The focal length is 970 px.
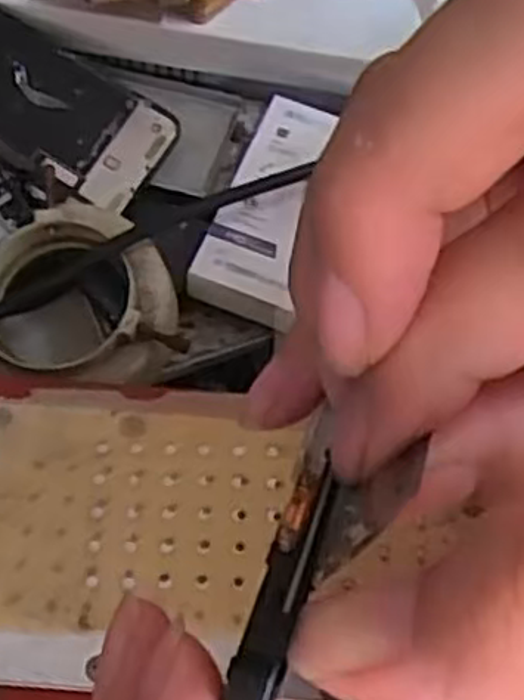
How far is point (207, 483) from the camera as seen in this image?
0.925 ft

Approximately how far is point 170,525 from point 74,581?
31 millimetres

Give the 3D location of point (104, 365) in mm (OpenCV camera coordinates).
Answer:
(-65, 6, 396)

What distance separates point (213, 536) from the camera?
0.274 meters

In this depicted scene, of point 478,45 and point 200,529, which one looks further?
point 200,529

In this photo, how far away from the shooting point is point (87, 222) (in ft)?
1.352

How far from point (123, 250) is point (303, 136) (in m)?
0.106

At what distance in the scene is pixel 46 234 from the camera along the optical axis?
0.412 meters

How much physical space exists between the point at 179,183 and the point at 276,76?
7.7 cm

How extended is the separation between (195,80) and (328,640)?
1.376 feet

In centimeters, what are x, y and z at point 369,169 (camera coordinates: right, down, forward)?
(1.3, -2.2, 11.8)

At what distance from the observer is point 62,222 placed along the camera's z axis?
41.1cm

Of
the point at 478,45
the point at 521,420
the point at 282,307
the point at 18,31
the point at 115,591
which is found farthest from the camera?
the point at 18,31

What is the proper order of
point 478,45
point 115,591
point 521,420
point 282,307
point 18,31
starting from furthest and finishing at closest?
point 18,31, point 282,307, point 115,591, point 521,420, point 478,45

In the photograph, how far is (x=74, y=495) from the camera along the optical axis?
276 millimetres

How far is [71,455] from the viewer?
283mm

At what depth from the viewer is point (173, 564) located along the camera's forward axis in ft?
0.883

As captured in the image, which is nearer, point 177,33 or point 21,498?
point 21,498

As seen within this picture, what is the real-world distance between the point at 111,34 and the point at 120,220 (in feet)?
0.394

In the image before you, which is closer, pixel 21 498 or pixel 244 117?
pixel 21 498

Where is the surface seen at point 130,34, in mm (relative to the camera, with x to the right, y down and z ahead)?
(-66, -158, 478)

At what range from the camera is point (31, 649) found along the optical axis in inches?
9.96
